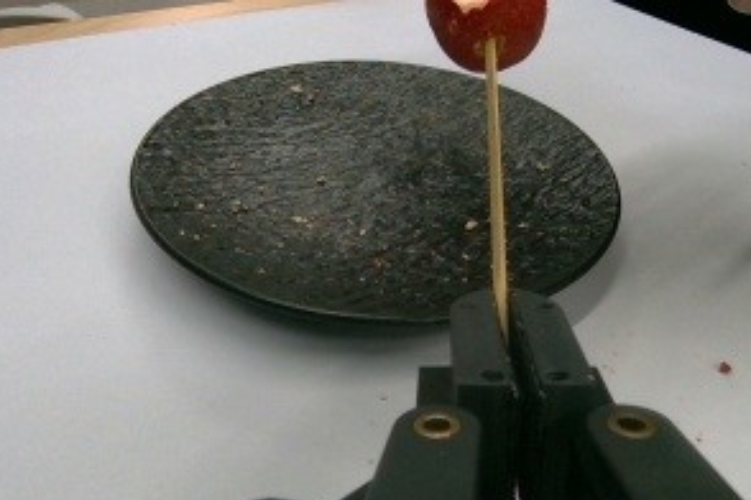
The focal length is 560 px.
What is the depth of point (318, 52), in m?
0.376
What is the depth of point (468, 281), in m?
0.206
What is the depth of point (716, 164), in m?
0.326
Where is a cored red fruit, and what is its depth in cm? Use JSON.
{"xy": [514, 26], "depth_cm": 17.3}
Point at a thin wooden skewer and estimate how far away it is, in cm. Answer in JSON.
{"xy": [491, 57], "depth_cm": 17.2}
